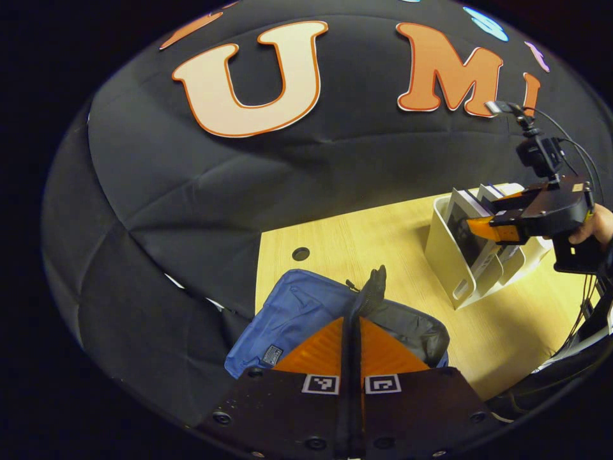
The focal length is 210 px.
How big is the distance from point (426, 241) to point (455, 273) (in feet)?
0.66

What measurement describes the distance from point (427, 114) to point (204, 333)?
1.05 meters

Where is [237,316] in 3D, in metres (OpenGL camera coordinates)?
(-0.345, -0.452, -0.848)

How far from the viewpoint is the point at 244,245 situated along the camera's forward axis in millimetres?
736

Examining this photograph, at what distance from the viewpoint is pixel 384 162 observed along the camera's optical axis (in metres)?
0.52

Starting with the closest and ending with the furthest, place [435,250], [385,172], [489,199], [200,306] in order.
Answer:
1. [489,199]
2. [435,250]
3. [385,172]
4. [200,306]

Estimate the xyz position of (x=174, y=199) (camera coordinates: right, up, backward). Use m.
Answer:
(-0.374, 0.096, -0.476)

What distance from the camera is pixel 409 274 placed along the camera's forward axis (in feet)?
1.61

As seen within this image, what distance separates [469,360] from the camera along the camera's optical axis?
0.26 metres

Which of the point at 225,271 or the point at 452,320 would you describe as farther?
the point at 225,271

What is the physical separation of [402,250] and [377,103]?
0.46 metres

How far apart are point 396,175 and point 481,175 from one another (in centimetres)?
43.1

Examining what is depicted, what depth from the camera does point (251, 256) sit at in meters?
0.78

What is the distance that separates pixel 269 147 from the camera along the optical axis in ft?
1.46

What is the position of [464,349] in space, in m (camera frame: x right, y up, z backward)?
(0.352, -0.323, -0.288)

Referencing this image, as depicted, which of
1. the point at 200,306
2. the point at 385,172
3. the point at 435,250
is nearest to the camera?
the point at 435,250

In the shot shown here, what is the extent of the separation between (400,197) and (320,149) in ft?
1.20

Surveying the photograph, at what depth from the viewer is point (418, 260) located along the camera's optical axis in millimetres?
511

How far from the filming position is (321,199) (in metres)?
0.63

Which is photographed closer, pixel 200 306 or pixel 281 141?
pixel 281 141

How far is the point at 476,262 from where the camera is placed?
0.30 metres

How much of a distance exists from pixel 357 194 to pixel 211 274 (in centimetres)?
63.7
